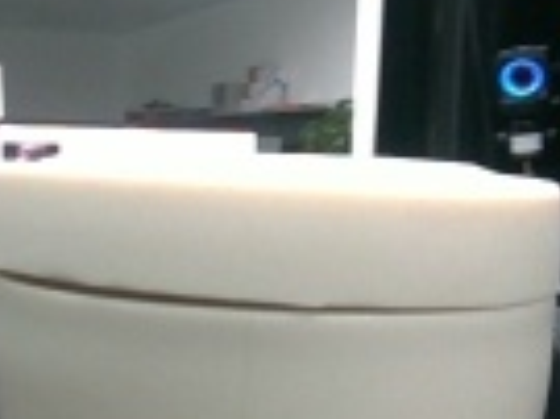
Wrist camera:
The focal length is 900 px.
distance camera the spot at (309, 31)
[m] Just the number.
5.20
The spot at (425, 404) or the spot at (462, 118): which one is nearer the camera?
spot at (425, 404)
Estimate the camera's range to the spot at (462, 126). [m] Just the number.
1.24
